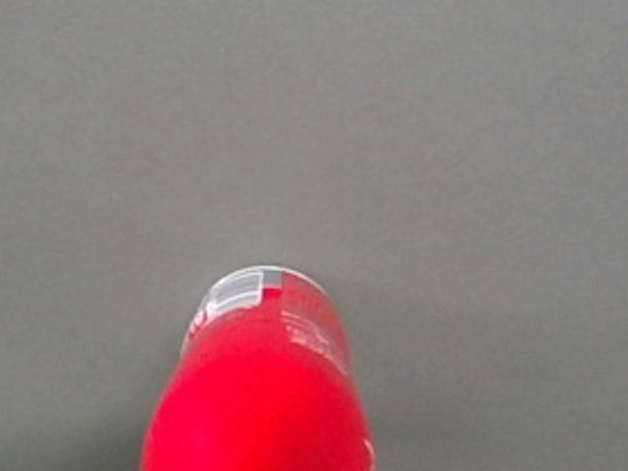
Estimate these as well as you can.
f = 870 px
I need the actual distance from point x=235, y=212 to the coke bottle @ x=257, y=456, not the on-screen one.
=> 13.7 cm
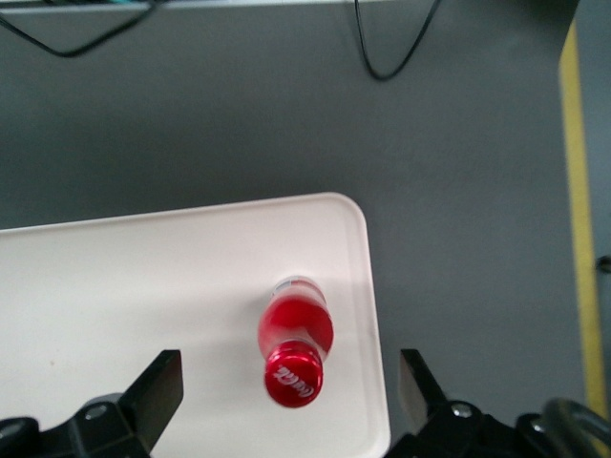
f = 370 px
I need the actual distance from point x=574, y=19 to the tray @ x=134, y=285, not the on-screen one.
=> 47.6 cm
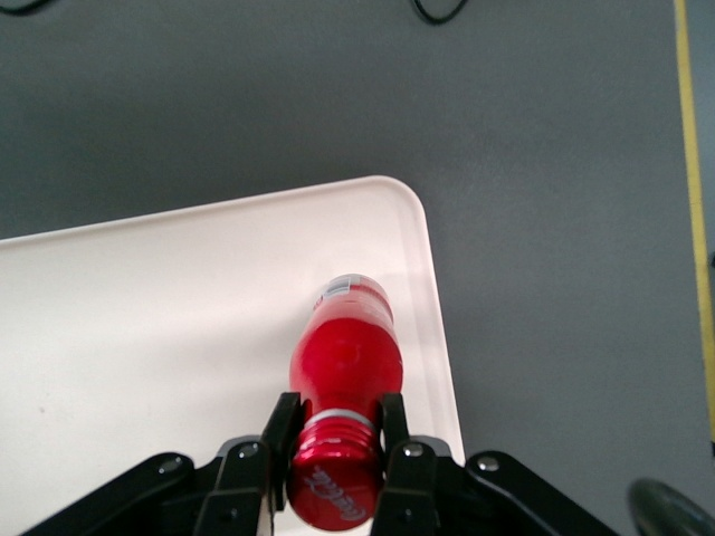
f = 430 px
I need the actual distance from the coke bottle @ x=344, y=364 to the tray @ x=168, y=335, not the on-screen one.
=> 20.2 cm
